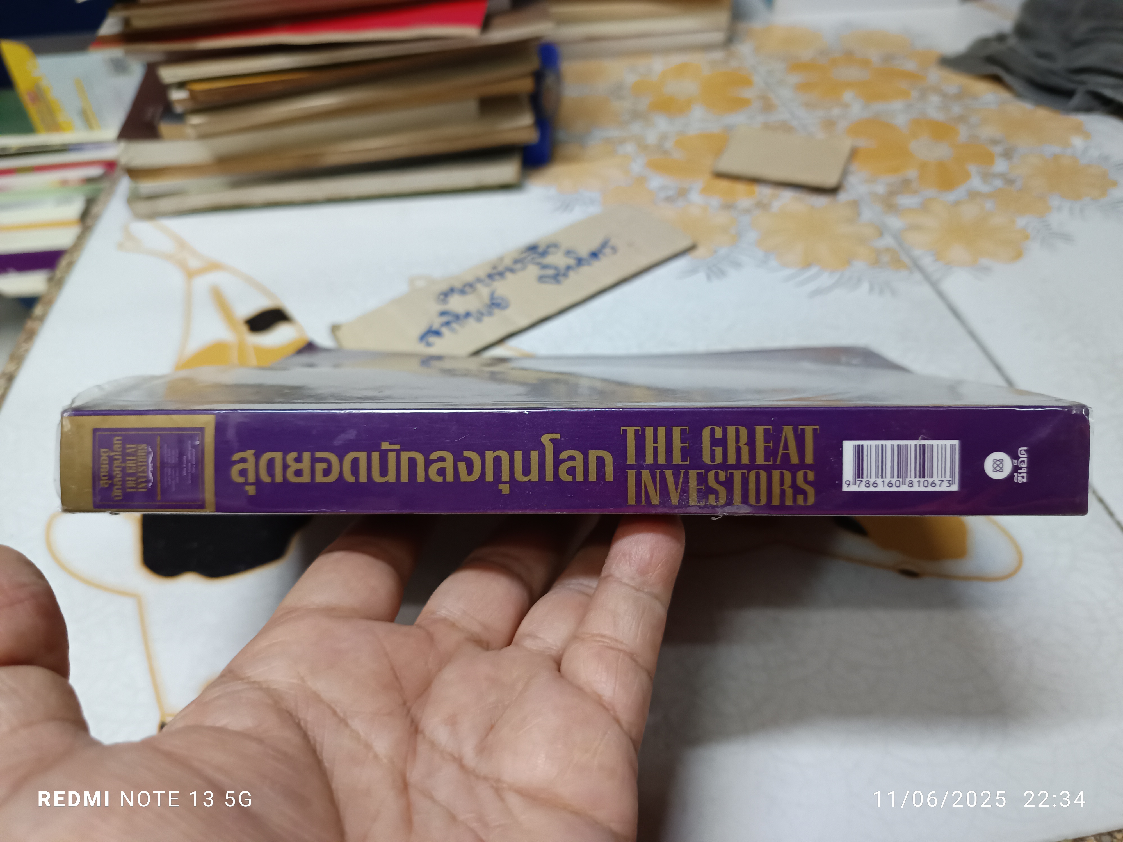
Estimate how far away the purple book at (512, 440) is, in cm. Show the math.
Opposite edges: (58, 433), (1089, 427)
Actual size ≈ 30.7 cm
Size in the image = sqrt((1089 - 58)^2 + (433 - 427)^2) = 1031 px
Focal length ≈ 780 px
Depth = focal length * actual size / size in the image = 780 * 30.7 / 1031 = 23.2 cm
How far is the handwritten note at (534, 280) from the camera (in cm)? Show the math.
Opposite edges: (349, 348), (665, 220)
Actual size ≈ 15.9 cm
Size in the image = sqrt((665 - 349)^2 + (348 - 220)^2) = 341 px
Depth = focal length * actual size / size in the image = 780 * 15.9 / 341 = 36.4 cm
